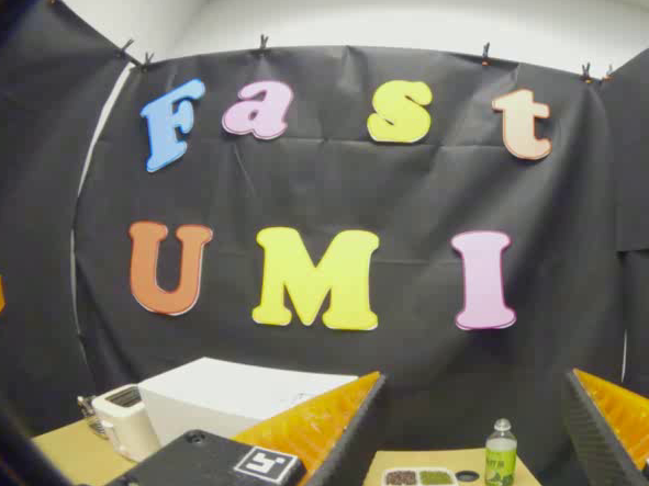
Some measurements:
> distance the surface at (353, 48) and the surface at (527, 386)
Answer in cm. Just the number.
135.8
> distance the surface at (640, 343) and the surface at (300, 134)
Answer in cm. Just the number.
124.1
> distance the surface at (493, 291) and the surface at (206, 408)
Answer in cm. Just the number.
77.1
> whats closer to the camera the surface at (206, 408) or the surface at (601, 393)
surface at (601, 393)
> Is the gap between the camera and the surface at (300, 134) smaller than 50 cm?
no
> Guess how far the surface at (493, 291) is from the lens. Answer in cm. Just the number.
85.1
